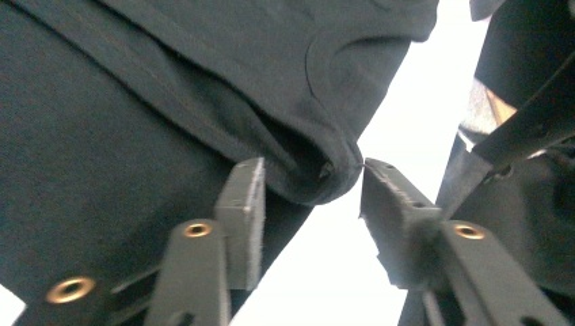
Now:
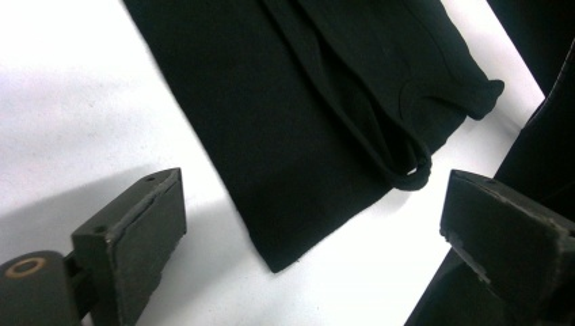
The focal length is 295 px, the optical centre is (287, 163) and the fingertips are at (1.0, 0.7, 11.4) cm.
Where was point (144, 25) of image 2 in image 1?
out of view
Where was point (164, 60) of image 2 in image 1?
out of view
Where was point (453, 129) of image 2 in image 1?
[396, 68]
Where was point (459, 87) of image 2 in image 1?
[386, 15]
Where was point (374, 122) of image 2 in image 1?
[261, 129]
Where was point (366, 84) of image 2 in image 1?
[235, 82]
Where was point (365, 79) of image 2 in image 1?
[232, 74]
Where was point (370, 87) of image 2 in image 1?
[242, 83]
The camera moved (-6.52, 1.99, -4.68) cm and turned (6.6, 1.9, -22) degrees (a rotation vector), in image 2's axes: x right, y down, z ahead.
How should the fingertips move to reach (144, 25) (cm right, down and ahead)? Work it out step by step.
Same point in image 1: out of view, so can't triangulate
Depth by eye ≈ 13.4 cm
Right of the camera = (x - centre x) · depth / focal length = (144 - 287) · 13.4 / 295 = -6.5 cm
Down from the camera = (y - centre y) · depth / focal length = (25 - 163) · 13.4 / 295 = -6.3 cm
Offset = (right, down, depth) - fingertips = (-6.5, -6.3, 13.4) - (1.0, 0.7, 11.4) = (-7.5, -7.0, 2.0) cm
Between the fingers? no
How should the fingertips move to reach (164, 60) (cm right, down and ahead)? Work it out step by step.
Same point in image 1: out of view, so can't triangulate
Depth by eye ≈ 13.3 cm
Right of the camera = (x - centre x) · depth / focal length = (164 - 287) · 13.3 / 295 = -5.5 cm
Down from the camera = (y - centre y) · depth / focal length = (60 - 163) · 13.3 / 295 = -4.6 cm
Offset = (right, down, depth) - fingertips = (-5.5, -4.6, 13.3) - (1.0, 0.7, 11.4) = (-6.5, -5.3, 1.9) cm
Between the fingers? no
